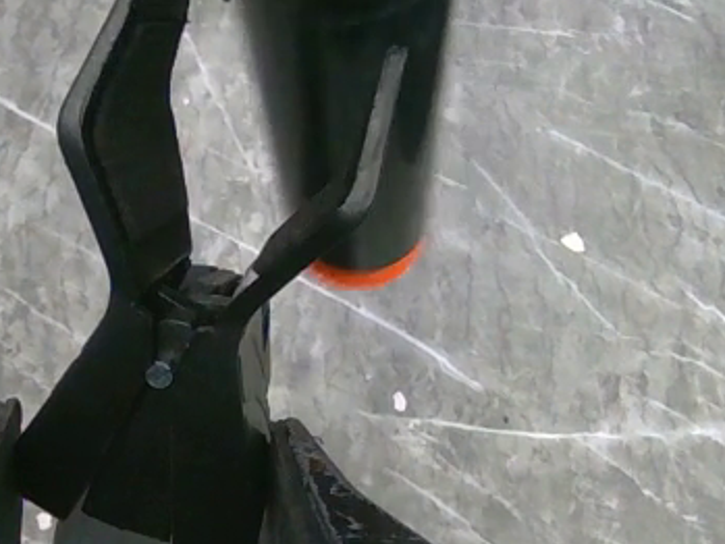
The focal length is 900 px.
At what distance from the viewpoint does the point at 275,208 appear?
15.41 inches

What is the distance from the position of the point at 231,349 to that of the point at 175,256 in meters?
0.02

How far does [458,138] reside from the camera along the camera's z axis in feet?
1.39

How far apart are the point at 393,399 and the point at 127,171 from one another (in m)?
0.24

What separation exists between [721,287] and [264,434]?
30.3cm

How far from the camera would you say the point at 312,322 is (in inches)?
14.47

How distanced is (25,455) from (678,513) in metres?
0.28

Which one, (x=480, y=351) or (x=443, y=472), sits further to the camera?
(x=480, y=351)

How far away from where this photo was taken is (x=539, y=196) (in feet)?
1.35

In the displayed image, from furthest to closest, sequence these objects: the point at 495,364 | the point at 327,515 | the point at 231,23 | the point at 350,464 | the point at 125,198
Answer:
the point at 231,23 > the point at 495,364 > the point at 350,464 > the point at 125,198 > the point at 327,515

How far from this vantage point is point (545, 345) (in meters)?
0.38

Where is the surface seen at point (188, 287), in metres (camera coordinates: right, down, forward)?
(-0.027, 0.002, 0.136)

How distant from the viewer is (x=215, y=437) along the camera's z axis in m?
0.13

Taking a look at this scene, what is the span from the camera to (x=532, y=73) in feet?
1.46

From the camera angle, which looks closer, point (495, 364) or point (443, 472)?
point (443, 472)

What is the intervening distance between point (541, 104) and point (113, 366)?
342mm

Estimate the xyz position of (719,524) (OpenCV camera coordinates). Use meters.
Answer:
(0.128, 0.092, 0.349)

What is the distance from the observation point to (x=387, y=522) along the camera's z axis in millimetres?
100

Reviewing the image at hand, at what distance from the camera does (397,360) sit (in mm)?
364

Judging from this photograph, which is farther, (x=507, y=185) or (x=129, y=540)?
(x=507, y=185)

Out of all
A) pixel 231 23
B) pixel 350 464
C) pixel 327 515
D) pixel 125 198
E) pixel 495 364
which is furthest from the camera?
pixel 231 23

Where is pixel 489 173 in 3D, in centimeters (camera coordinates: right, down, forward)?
(5.3, -4.3, 41.5)

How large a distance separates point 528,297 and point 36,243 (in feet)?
0.68
